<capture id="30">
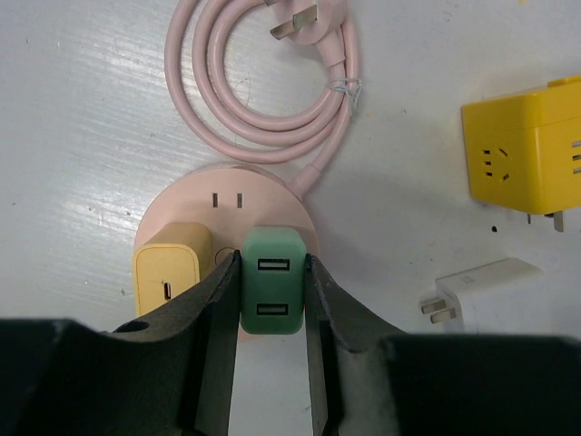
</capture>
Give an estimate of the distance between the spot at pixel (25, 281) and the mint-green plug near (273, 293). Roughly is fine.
Around 7 inches.
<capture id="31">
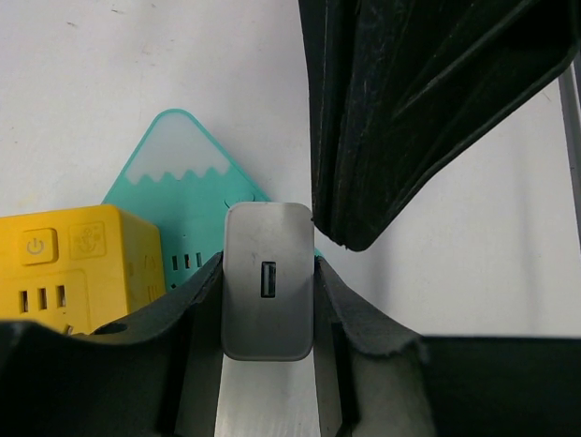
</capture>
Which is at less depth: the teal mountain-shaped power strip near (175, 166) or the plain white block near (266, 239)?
The plain white block.
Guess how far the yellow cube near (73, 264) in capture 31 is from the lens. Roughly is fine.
Around 5 inches.
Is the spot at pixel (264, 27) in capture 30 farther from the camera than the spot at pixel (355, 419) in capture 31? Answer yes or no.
Yes.
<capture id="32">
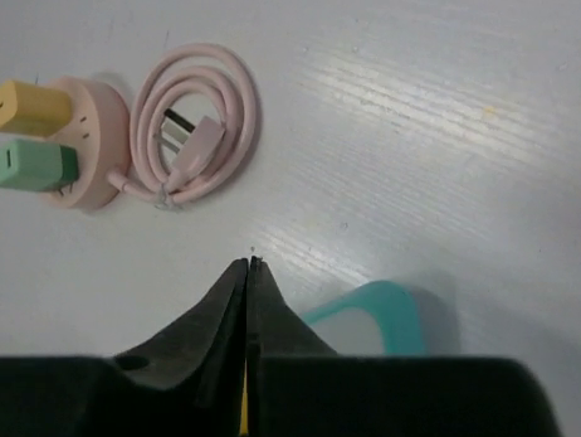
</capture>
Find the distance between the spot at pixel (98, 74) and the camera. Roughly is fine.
Around 15 inches.
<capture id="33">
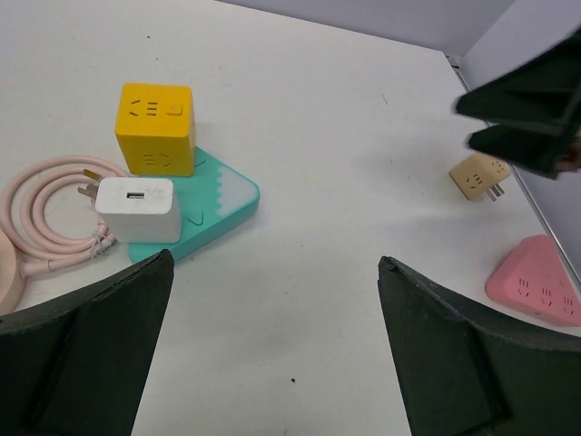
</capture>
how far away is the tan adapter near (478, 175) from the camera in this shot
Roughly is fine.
Around 21 inches.
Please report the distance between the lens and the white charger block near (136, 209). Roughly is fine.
Around 10 inches.
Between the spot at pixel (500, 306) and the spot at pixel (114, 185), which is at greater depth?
The spot at pixel (500, 306).
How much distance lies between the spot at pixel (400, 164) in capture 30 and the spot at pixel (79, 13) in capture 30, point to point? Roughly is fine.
Around 8 inches.
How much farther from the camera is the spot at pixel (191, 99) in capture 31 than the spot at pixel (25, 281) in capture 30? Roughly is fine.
2 inches.
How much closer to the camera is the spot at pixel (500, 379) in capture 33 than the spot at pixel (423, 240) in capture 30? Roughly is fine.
7 inches.
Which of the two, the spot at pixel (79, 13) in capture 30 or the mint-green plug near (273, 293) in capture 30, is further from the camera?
The spot at pixel (79, 13) in capture 30.
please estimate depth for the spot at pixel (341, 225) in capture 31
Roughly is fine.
Around 4 inches.
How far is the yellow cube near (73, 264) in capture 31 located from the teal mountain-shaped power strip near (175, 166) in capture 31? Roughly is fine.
Around 3 inches.
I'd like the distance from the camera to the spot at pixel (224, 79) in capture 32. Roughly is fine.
Around 12 inches.
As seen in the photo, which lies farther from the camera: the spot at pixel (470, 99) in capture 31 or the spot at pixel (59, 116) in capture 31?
The spot at pixel (59, 116) in capture 31.
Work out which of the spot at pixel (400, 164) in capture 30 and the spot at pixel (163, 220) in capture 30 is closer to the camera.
The spot at pixel (163, 220) in capture 30.
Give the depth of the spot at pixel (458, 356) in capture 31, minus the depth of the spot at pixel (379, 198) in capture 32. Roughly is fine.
-9 inches.
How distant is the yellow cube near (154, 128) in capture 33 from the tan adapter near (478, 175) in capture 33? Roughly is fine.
Around 18 inches.
